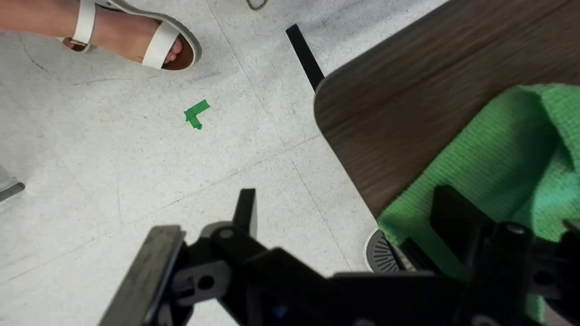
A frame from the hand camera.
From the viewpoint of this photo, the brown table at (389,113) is 147 millimetres away.
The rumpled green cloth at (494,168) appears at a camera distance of 144 millimetres.
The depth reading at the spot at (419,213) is 156 millimetres.
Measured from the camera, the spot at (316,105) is 149 millimetres away.
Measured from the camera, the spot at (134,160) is 986 millimetres away.
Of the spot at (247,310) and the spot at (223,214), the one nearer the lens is the spot at (247,310).
